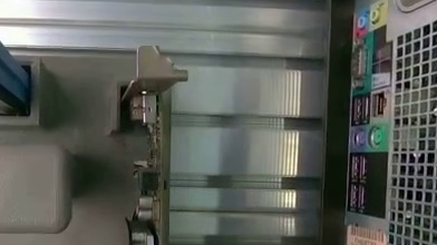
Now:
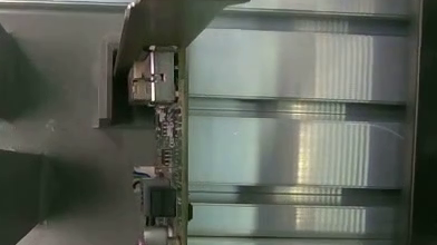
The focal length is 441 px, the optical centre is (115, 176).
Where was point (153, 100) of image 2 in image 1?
[144, 122]
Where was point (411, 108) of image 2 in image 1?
[323, 122]
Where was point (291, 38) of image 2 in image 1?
[243, 72]
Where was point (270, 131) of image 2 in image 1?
[229, 137]
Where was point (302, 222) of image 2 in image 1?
[252, 200]
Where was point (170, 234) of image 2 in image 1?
[154, 199]
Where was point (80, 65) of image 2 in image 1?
[97, 91]
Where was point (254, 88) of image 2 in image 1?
[218, 107]
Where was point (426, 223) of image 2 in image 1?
[333, 200]
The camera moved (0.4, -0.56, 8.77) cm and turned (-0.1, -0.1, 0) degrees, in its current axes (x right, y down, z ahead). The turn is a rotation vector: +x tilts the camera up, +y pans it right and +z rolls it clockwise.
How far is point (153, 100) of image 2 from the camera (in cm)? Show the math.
In image 1: (144, 122)
Lens distortion: small
Without the rotation = (144, 122) rotated by (0.1, 0.1, 0) degrees = (145, 121)
Shift in y = 121 - 100 = 21 px
Pixels from centre = 121 - 176 = -55 px
Depth = (focal length * move down - pixels from centre * move ahead) / shift = (441 * (-0.56) - (-55) * 8.77) / 21 = (-246.96 - (-482.35)) / 21 = 235.39 / 21 = 11.2 cm
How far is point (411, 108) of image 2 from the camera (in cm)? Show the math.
In image 1: (323, 122)
Lens distortion: too large to triangulate
Depth by eye ~ 18.8 cm
